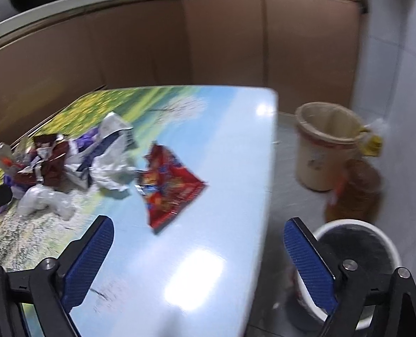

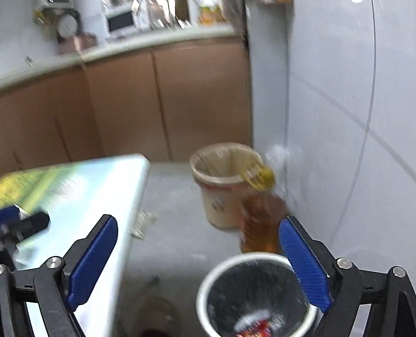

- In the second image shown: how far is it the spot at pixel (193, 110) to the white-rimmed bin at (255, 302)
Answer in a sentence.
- Going straight from the spot at pixel (193, 110) to the white-rimmed bin at (255, 302) covers 88.8 cm.
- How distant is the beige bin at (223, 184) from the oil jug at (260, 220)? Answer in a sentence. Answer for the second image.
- The Euclidean distance from the oil jug at (260, 220) to the beige bin at (223, 184) measures 17.6 cm.
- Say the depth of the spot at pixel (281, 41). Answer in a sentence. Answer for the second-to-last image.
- The camera sees the spot at pixel (281, 41) at a depth of 85.4 cm.
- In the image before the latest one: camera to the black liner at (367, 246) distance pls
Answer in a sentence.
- The camera is separated from the black liner at (367, 246) by 38.6 cm.
